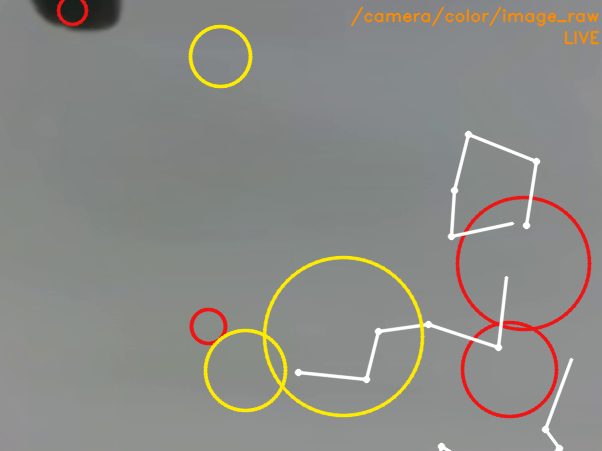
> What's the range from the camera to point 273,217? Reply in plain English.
I'd say 50.8 centimeters.
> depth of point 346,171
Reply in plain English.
Around 50.0 centimeters.
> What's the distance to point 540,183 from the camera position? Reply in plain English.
The camera is 50.3 centimeters from point 540,183.
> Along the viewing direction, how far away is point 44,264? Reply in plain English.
51.7 centimeters or so.
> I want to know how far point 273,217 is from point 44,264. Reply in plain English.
9.6 centimeters or so.
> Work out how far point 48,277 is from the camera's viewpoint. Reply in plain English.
52.0 centimeters or so.
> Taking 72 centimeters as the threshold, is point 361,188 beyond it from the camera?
no
